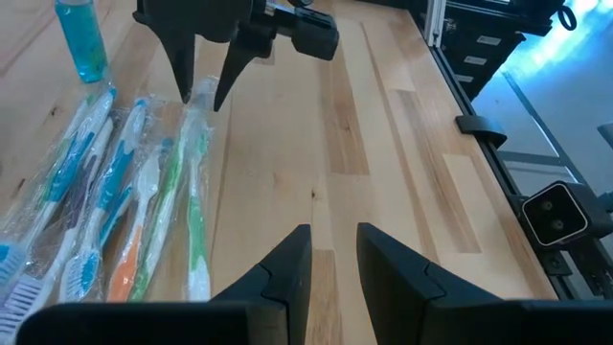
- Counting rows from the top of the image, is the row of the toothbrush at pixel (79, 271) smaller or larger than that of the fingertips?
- larger
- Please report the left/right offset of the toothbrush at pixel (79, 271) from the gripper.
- 13.6 centimeters left
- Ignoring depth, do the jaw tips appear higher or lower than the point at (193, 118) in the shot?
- lower
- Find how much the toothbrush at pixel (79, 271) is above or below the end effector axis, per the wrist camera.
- 5.2 centimeters down
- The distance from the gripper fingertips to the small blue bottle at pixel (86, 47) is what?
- 28.8 centimeters
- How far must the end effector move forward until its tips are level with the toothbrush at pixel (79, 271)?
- 4.4 centimeters
